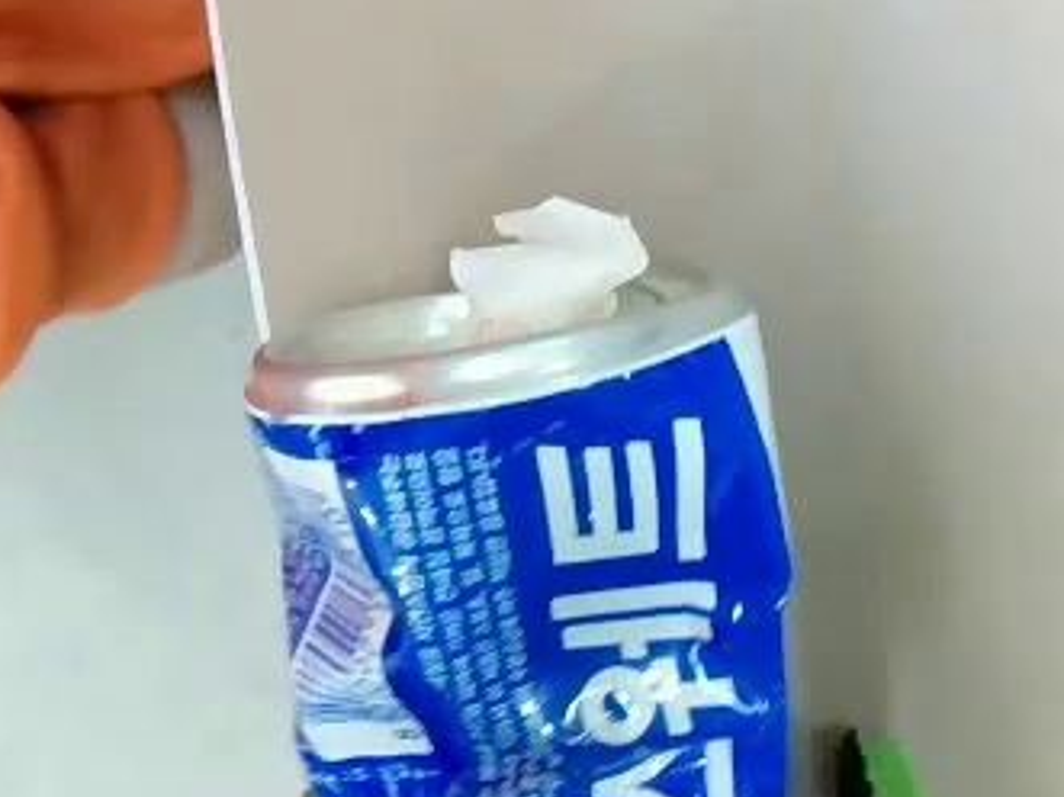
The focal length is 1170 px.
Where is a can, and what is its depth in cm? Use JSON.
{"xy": [535, 531], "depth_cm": 10.0}
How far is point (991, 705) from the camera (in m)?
0.15
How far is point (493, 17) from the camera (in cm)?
12.8
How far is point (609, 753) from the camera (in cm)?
10.6
